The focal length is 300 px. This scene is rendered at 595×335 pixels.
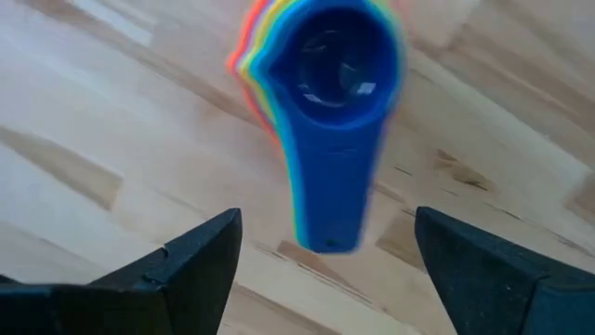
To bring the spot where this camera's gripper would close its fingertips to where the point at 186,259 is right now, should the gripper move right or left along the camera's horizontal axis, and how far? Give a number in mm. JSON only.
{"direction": "left", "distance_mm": 37}

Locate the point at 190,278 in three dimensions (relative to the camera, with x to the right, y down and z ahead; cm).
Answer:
(-2.5, 2.4, 6.6)

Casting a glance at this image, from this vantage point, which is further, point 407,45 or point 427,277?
point 427,277

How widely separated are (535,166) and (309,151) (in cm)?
18.1

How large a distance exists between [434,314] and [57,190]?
1.051 feet

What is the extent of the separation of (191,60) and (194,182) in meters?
0.09

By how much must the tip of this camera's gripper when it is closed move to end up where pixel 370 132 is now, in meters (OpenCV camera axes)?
(0.020, -0.035, 0.028)

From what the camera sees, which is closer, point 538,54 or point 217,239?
point 217,239

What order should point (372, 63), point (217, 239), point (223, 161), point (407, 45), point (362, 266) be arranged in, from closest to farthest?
point (217, 239) → point (372, 63) → point (407, 45) → point (223, 161) → point (362, 266)

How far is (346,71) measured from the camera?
13.9 centimetres

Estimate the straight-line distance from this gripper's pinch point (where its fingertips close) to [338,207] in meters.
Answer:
0.05

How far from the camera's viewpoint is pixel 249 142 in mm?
213

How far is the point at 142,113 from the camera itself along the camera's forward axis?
20.8cm

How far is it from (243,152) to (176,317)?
161mm

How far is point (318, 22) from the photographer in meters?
0.13

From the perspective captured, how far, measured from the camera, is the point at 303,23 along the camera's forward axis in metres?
0.12

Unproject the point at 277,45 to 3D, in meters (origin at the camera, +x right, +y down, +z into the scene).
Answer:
(-0.011, -0.052, 0.127)

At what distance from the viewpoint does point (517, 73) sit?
0.20 m

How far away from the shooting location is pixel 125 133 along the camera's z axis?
0.21 metres

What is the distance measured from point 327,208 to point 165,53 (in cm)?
14.7

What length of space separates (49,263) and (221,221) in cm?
25.1

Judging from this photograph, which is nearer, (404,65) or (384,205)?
(404,65)

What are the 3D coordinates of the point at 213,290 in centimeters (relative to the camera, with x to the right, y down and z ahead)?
(-2.4, 3.3, 8.0)

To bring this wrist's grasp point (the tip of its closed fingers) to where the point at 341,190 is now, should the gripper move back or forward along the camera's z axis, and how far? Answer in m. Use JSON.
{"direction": "forward", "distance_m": 0.041}

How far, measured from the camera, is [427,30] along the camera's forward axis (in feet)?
0.62

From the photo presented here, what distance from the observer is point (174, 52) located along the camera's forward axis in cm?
19.6

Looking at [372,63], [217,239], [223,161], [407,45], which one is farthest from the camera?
[223,161]
